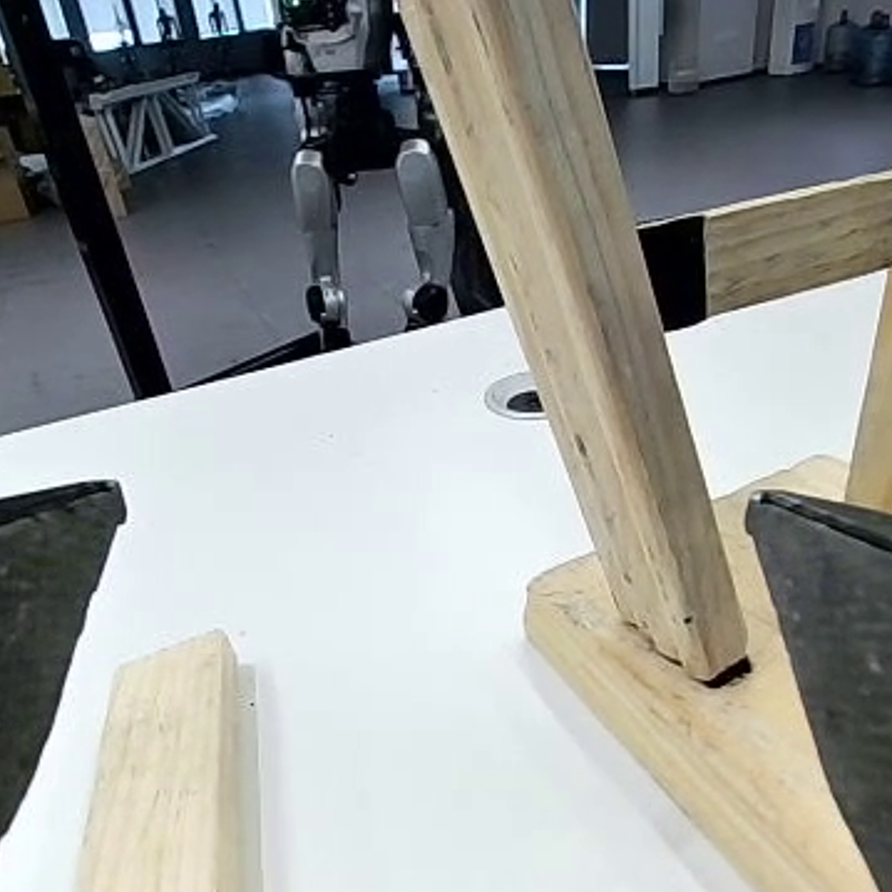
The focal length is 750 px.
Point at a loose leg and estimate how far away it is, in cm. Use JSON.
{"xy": [170, 828], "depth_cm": 19.0}
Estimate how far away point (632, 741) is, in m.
0.21
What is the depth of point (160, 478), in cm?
38.5
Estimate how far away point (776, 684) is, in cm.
20.3
